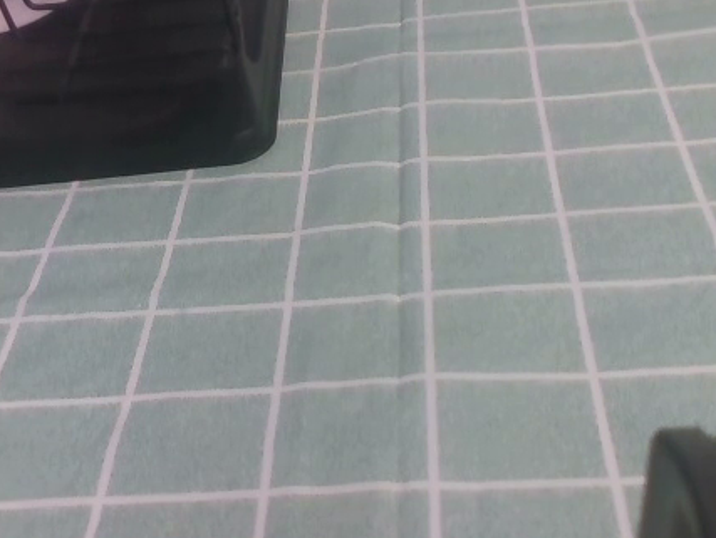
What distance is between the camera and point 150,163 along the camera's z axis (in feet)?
1.329

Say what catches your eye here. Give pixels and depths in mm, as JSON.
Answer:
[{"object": "rack", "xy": [57, 94], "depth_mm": 421}, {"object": "table", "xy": [475, 263], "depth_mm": 342}]

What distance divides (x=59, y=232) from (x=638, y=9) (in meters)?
0.269

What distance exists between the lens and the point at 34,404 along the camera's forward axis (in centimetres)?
31.3

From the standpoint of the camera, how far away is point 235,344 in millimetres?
325

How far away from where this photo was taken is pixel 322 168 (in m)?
0.396

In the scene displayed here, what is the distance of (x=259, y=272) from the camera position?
35.1 cm

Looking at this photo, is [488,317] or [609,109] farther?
[609,109]

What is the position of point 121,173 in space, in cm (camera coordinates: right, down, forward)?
(-9.5, -3.8, 40.7)

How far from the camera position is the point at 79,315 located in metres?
0.345

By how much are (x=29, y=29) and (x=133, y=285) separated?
176mm

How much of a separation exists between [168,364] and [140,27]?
196 mm

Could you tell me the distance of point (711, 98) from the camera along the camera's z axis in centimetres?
40.1

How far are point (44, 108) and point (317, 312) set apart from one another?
0.536 feet

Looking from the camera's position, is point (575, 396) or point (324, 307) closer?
point (575, 396)

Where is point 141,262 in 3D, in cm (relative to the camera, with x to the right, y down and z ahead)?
(-7.8, -0.2, 36.2)

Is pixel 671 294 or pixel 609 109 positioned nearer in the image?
pixel 671 294

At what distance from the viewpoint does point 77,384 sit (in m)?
0.318
